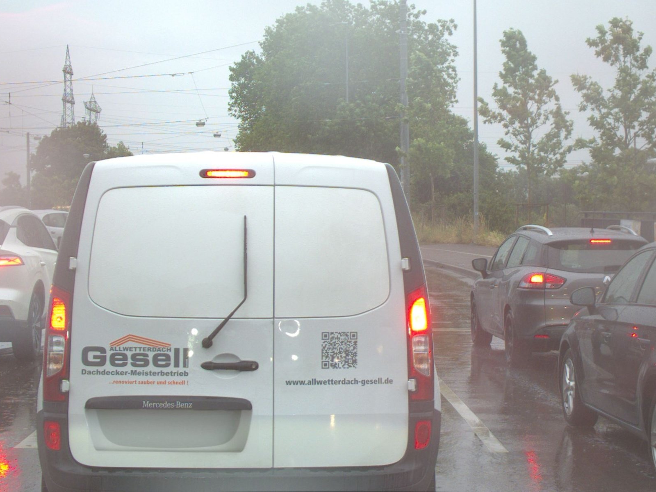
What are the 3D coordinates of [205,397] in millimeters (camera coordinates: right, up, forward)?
(-502, -614, 5747)

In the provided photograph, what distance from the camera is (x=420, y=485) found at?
5.78m

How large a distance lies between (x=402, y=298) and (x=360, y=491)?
806 millimetres

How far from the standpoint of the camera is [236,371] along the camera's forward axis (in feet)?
19.0

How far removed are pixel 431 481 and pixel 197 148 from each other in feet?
5.46

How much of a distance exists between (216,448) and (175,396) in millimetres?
272

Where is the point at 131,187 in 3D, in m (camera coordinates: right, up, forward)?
(-0.82, 0.24, 5.88)

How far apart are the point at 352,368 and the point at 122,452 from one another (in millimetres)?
1005

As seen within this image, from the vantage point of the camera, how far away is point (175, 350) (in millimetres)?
5775

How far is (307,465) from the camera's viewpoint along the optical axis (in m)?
5.74

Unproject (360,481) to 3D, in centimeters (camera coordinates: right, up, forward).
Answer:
(13, -96, 577)

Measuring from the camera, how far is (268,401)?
5.78 m

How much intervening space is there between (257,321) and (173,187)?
664 mm

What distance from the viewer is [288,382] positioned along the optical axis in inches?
227

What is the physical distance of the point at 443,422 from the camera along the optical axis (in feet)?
19.2

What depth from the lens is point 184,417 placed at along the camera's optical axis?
575cm

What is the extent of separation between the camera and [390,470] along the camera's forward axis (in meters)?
5.81

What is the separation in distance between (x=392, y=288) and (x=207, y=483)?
1.09 meters
